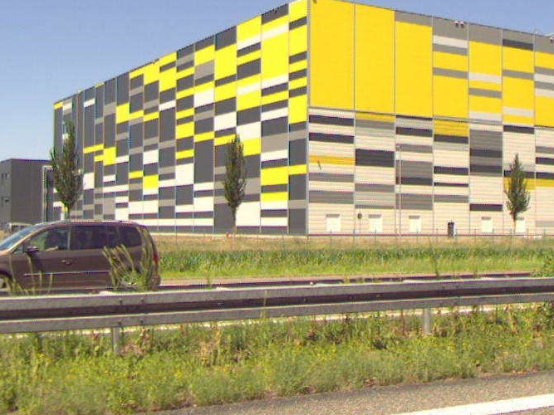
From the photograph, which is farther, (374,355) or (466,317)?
(466,317)

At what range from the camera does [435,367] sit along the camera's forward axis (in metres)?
7.77

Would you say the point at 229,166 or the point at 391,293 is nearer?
the point at 391,293

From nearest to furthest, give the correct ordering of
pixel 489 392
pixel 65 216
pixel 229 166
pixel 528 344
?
pixel 489 392 < pixel 528 344 < pixel 65 216 < pixel 229 166

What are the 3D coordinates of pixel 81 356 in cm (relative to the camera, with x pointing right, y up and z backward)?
(-180, -131, -740)

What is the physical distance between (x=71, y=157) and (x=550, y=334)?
56.8 metres

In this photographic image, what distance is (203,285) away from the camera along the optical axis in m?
7.99

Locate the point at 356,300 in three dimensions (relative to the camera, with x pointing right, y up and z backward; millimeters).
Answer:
(861, -978, -9049)

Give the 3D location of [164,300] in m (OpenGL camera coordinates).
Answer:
(-1.10, -0.87, -7.85)

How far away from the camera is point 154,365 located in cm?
739

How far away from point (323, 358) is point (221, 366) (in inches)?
35.8

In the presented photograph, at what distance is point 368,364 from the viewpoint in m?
7.64

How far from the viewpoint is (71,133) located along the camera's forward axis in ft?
207

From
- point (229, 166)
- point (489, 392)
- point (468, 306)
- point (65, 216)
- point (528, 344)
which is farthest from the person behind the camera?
point (229, 166)

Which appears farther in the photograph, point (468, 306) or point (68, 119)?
point (68, 119)

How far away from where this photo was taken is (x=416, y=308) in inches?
396

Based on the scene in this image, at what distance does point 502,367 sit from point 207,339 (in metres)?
3.02

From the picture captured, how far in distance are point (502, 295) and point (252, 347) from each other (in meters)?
3.72

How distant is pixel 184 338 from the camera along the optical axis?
8848 mm

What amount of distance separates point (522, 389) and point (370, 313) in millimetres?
2928

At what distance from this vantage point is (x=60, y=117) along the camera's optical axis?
231ft

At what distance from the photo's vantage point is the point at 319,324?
9610mm

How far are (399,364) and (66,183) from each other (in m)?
57.4
